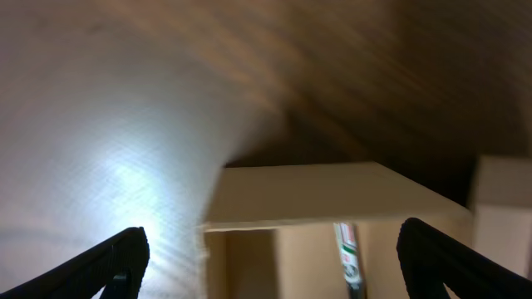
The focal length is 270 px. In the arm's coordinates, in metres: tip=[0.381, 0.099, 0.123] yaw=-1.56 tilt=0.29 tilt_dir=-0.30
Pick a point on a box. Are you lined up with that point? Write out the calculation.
Box: pixel (278, 206)
Spot straight below the gripper: (253, 188)
Offset right in the image ≈ 0.013 m
Offset up in the image ≈ -0.004 m
Image right, in the arm's axes = (cos(yaw), sin(yaw)) = (cos(-1.56), sin(-1.56)) = (0.011, -1.000)
Image up, in the arm's axes = (-sin(yaw), cos(yaw)) = (1.000, 0.011)
Move = offset right × image right + offset up × image up = 0.013 × (0.011, -1.000) + (-0.004) × (1.000, 0.011) = (-0.004, -0.013) m
New position = tip + move = (0.381, 0.099) + (-0.004, -0.013) = (0.377, 0.086) m
Length of the move = √((-0.004)² + (-0.013)²) = 0.014 m
Lined up (within 0.02 m)? 0.014 < 0.02, so yes
